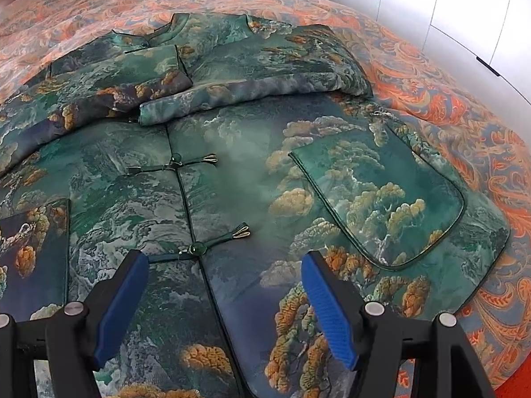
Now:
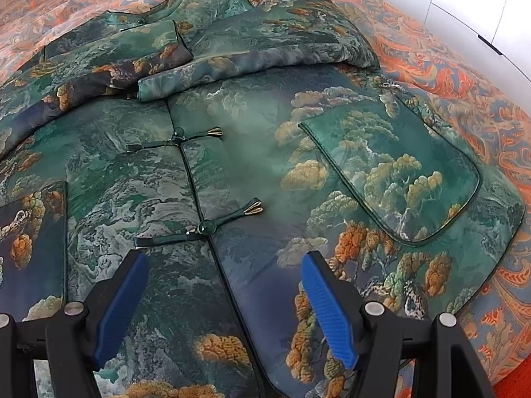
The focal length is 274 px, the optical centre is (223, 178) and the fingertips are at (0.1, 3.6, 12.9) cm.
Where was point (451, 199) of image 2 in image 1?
[433, 225]
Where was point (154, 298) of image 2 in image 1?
[147, 310]
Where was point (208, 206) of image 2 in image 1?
[199, 229]
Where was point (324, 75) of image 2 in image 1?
[317, 104]
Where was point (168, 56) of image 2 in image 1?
[169, 82]
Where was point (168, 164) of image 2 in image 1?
[165, 188]
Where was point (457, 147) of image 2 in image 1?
[443, 174]
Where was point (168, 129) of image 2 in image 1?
[166, 154]
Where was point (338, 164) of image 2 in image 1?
[323, 193]
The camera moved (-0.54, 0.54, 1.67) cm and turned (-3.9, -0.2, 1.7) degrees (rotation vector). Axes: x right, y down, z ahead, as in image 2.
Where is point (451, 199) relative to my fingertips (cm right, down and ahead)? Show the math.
In image 1: (433, 225)
Lens distortion: too large to triangulate
Estimated depth ≈ 16.3 cm
Right of the camera ≈ 18.3 cm
Down from the camera ≈ 1.7 cm
From the fingertips = (right, down, depth) - fingertips = (18.3, 1.7, 16.3) - (0.1, 3.6, 12.9) = (18.2, -1.9, 3.4) cm
Between the fingers? no
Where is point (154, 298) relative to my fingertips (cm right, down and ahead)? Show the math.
In image 1: (147, 310)
Lens distortion: too large to triangulate
Estimated depth ≈ 14.1 cm
Right of the camera ≈ -3.9 cm
Down from the camera ≈ 6.8 cm
From the fingertips = (right, down, depth) - fingertips = (-3.9, 6.8, 14.1) - (0.1, 3.6, 12.9) = (-4.0, 3.2, 1.2) cm
Between the fingers? no
